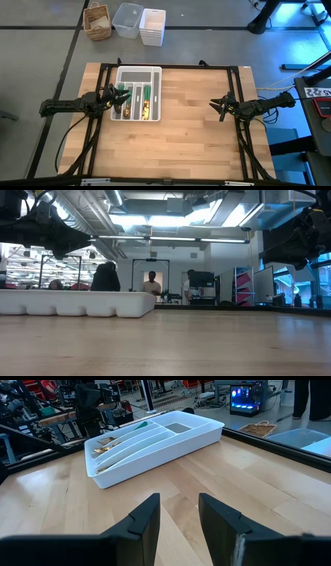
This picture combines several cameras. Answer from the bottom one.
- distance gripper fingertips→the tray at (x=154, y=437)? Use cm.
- 43.9 cm
